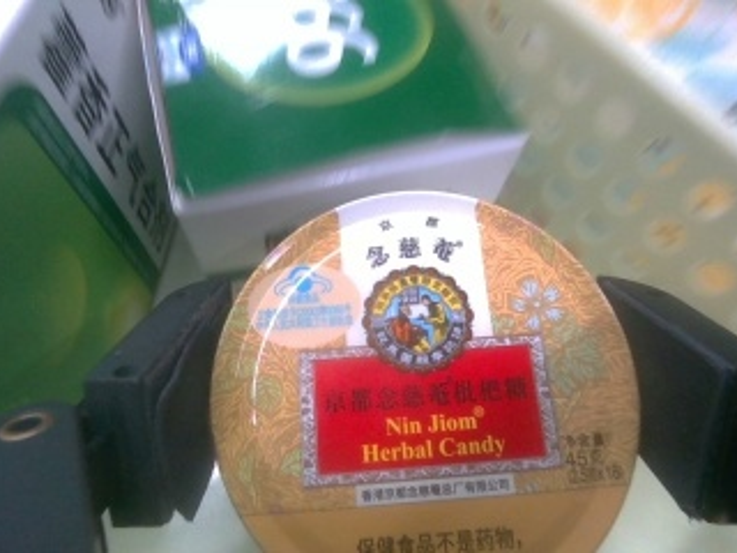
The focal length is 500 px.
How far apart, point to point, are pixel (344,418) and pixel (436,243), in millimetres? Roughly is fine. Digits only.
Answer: 29
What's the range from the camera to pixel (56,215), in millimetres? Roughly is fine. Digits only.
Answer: 109
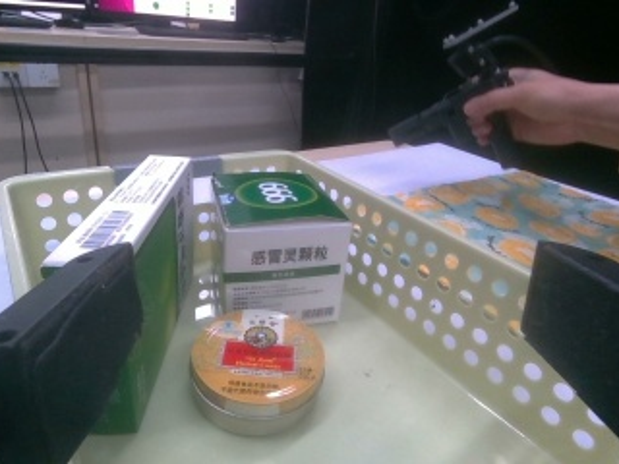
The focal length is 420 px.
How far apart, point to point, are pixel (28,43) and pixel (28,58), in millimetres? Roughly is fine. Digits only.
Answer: 35
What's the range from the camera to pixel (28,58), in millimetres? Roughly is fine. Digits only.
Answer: 986
